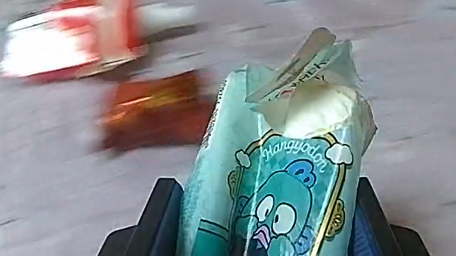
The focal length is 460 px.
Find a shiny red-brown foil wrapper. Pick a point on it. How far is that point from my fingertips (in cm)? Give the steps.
Where the fingertips would meet: pixel (263, 191), depth ≈ 13.1 cm
Shiny red-brown foil wrapper: pixel (157, 112), depth ≈ 23.6 cm
Ahead = object depth - fingertip depth = 23.6 - 13.1 = 10.5 cm
Right of the fingertips ≈ -5.6 cm
Down from the fingertips ≈ -1.4 cm
Total distance = sqrt(ahead^2 + right^2 + down^2) = sqrt(10.5^2 + (-5.6)^2 + (-1.4)^2) = 12.0 cm
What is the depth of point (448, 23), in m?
0.362
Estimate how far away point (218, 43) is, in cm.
32.8
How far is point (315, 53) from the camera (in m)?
0.127
